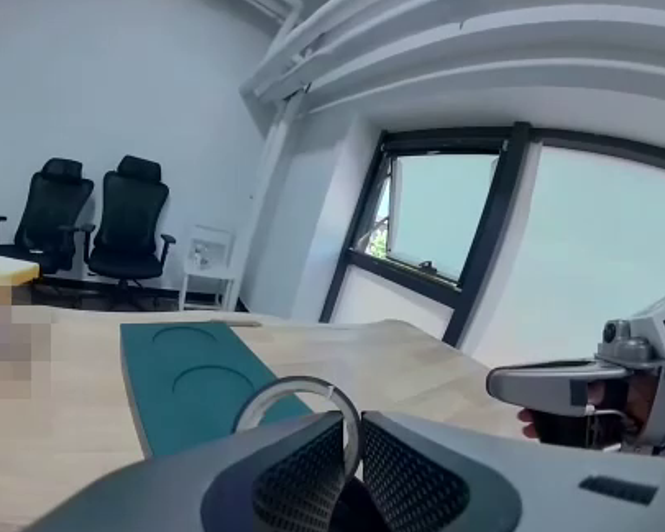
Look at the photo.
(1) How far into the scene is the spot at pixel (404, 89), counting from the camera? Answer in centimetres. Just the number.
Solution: 122.4
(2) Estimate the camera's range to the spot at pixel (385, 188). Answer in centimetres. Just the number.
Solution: 175.7
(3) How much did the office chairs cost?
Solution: Can't tell from the photo.
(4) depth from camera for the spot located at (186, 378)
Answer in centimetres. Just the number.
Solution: 22.2
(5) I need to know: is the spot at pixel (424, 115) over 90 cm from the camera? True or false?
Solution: true
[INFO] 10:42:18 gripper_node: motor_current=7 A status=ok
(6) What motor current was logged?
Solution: The logged motor current was 7 A.
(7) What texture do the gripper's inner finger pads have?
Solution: They have a grid-like texture of small raised bumps or holes.
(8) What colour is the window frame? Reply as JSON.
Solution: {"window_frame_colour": "dark grey"}
